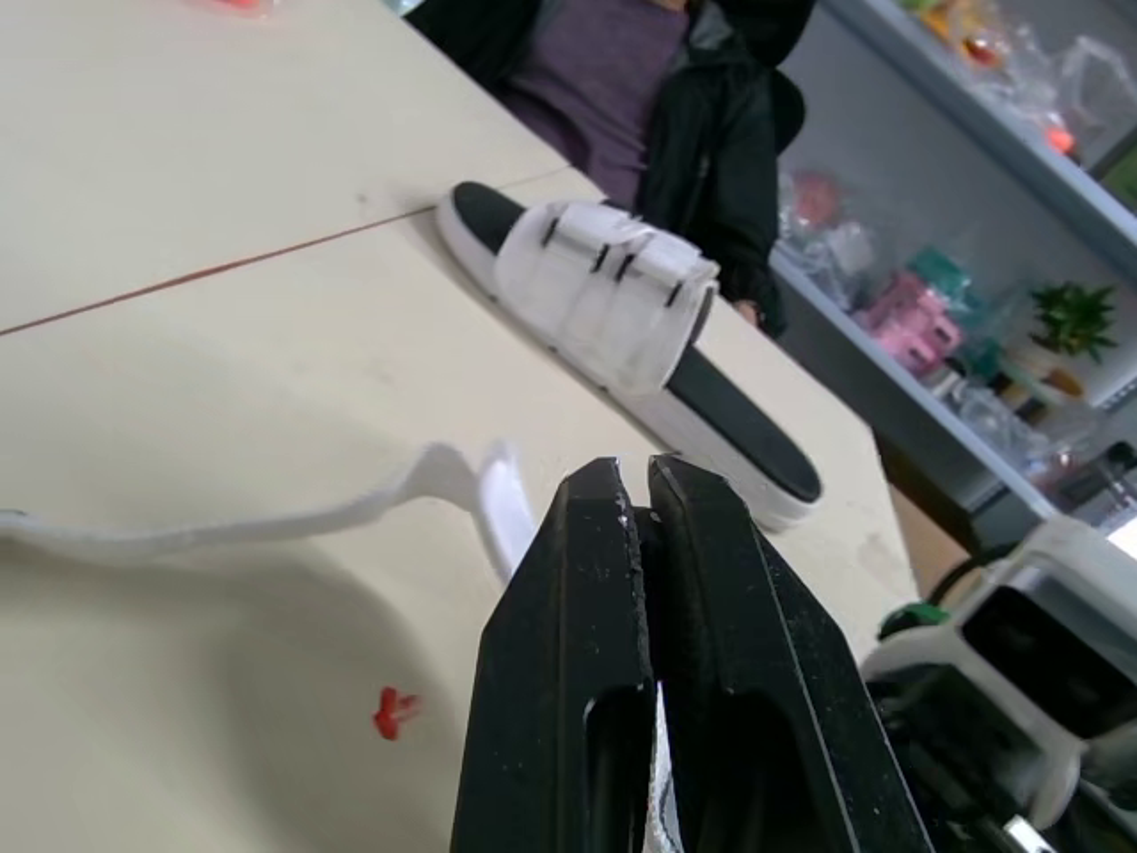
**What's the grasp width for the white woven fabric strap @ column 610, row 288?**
About 10.5cm across.

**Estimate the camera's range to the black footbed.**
It's roughly 38.8cm from the lens.

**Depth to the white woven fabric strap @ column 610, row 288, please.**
It's about 35.1cm away.

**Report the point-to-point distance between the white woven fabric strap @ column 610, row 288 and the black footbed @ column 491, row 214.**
The distance is about 8.8cm.

